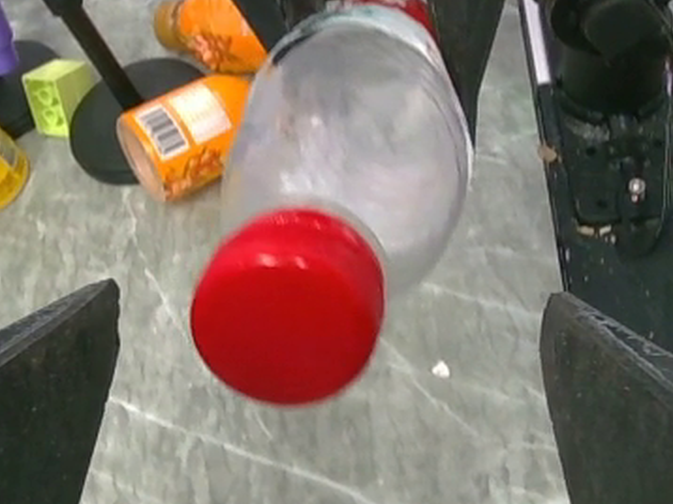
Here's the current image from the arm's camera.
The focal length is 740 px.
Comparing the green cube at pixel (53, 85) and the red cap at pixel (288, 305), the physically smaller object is the red cap.
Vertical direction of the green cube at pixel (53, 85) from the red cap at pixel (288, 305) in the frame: up
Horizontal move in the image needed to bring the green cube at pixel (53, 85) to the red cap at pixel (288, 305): right.
